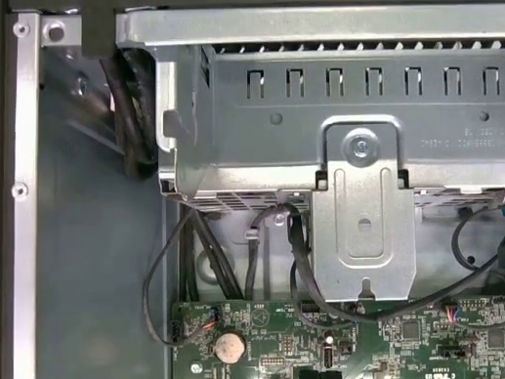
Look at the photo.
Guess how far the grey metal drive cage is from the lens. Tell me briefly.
The depth of the grey metal drive cage is 18.4 centimeters.
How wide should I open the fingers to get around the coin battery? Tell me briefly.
From the image, the width of the coin battery is estimated at 2.1 centimeters.
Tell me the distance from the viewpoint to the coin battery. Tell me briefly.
The distance between the lens and the coin battery is 25.5 centimeters.
